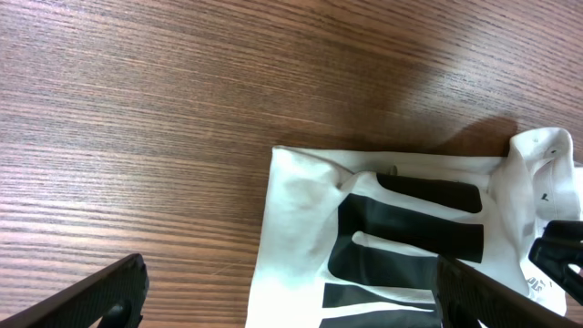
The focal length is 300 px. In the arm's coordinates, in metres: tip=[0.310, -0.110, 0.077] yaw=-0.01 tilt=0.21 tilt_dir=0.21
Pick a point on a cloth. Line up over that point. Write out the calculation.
Cloth: pixel (371, 210)
Spot straight below the gripper: (259, 162)
Offset right in the picture ≈ 0.058 m
Offset up in the picture ≈ -0.020 m
Picture right, in the arm's axes = (cos(yaw), sin(yaw)) = (cos(-0.01), sin(-0.01)) = (1.000, -0.010)
Picture up, in the arm's axes = (-sin(yaw), cos(yaw)) = (0.010, 1.000)
Move = offset right × picture right + offset up × picture up = 0.058 × (1.000, -0.010) + (-0.020) × (0.010, 1.000) = (0.058, -0.021) m
New position = tip + move = (0.310, -0.110) + (0.058, -0.021) = (0.368, -0.131) m
Length of the move = √(0.058² + (-0.021)²) = 0.062 m
Already lined up (within 0.02 m)? 0.062 ≥ 0.02, so no
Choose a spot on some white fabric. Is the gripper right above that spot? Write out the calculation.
White fabric: pixel (314, 176)
Spot straight below the gripper: (259, 162)
Offset right in the picture ≈ 0.027 m
Offset up in the picture ≈ -0.002 m
Picture right, in the arm's axes = (cos(yaw), sin(yaw)) = (cos(-0.01), sin(-0.01)) = (1.000, -0.010)
Picture up, in the arm's axes = (-sin(yaw), cos(yaw)) = (0.010, 1.000)
Move = offset right × picture right + offset up × picture up = 0.027 × (1.000, -0.010) + (-0.002) × (0.010, 1.000) = (0.027, -0.002) m
New position = tip + move = (0.310, -0.110) + (0.027, -0.002) = (0.337, -0.112) m
Length of the move = √(0.027² + (-0.002)²) = 0.027 m
Lined up (within 0.02 m)? 0.027 ≥ 0.02, so no
